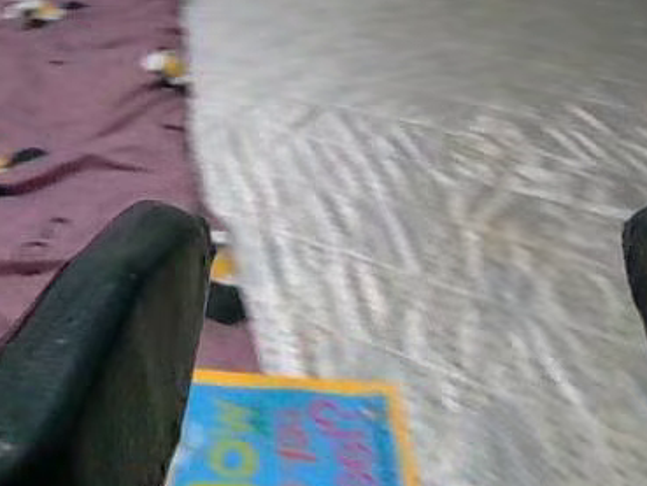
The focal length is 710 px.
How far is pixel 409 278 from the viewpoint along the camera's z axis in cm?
69.5

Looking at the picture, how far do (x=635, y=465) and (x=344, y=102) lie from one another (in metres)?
0.607

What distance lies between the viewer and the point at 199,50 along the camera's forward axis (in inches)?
44.33

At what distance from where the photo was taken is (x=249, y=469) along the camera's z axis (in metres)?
0.509

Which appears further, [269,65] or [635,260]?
[269,65]

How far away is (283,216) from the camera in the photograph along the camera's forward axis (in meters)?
0.778

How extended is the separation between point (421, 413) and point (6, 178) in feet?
1.720

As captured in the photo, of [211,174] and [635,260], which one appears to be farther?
[211,174]

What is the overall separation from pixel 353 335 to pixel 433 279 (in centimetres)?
10.5

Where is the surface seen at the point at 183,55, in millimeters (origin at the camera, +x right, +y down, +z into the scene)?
(-213, -287, 1086)

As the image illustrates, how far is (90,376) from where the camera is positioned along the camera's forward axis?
65 mm

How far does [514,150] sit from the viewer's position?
871mm

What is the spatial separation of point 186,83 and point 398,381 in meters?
0.584

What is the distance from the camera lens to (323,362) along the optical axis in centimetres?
62.0

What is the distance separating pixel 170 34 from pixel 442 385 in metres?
0.770

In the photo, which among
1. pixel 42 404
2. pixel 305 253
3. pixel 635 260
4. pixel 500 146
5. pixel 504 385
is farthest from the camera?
pixel 500 146

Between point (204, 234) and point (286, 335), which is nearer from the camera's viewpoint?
point (204, 234)

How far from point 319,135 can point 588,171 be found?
0.333 meters

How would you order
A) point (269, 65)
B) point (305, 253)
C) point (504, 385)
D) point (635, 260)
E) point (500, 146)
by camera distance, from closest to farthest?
point (635, 260) → point (504, 385) → point (305, 253) → point (500, 146) → point (269, 65)

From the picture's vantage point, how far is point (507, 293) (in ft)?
2.214

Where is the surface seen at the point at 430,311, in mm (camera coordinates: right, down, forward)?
(99, 62, 662)

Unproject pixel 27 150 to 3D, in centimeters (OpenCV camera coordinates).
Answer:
(-34.4, -11.0, 85.2)

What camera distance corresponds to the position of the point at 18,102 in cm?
94.5
